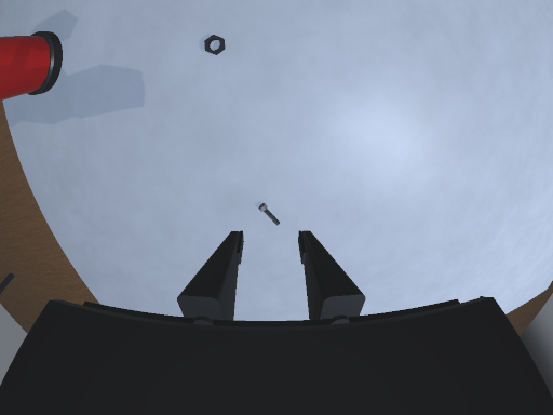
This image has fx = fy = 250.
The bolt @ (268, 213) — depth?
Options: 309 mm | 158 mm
309 mm

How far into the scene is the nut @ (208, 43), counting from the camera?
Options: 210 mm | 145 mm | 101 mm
210 mm

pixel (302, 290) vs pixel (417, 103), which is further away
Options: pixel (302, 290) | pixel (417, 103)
pixel (302, 290)

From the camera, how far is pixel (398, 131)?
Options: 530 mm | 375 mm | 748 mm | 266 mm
266 mm

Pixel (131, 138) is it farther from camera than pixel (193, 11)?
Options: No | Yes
Yes

